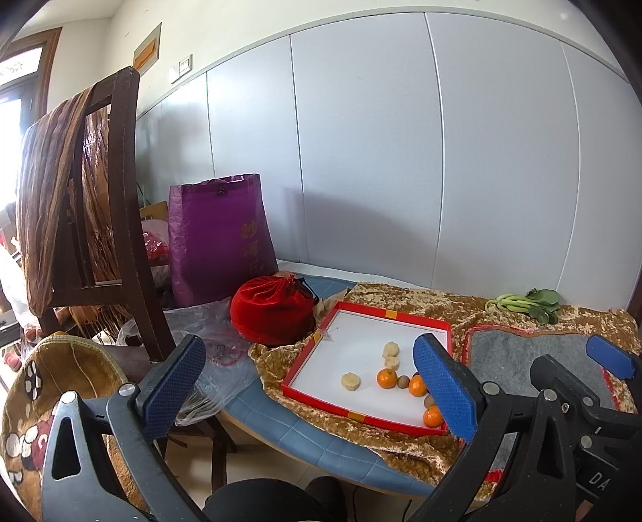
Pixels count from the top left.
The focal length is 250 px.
Operator: Tell me how far into the scene the red-rimmed white tray at [361, 311] sits, measured from the camera.
Robot: 54.1 centimeters
Operator: Tell me how far it is between the spot at pixel [474, 361] and the red-rimmed white tray at [361, 311].
Robot: 27.5 centimeters
Operator: Kindly provide the distance between the red drawstring pouch at [273, 311] and the purple bag at [219, 236].
Robot: 19.1 centimeters
Operator: From the camera, how far is the spot at pixel [281, 388]?
Robot: 36.3 centimeters
